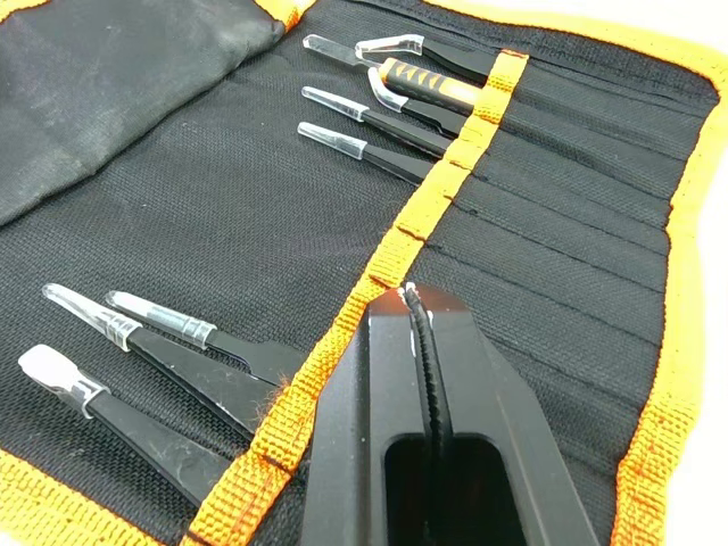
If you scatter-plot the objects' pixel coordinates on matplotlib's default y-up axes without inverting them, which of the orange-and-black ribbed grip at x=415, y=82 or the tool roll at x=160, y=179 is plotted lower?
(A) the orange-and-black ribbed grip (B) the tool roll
(A) the orange-and-black ribbed grip
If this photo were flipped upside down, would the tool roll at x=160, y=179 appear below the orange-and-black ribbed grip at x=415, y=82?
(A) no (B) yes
(A) no
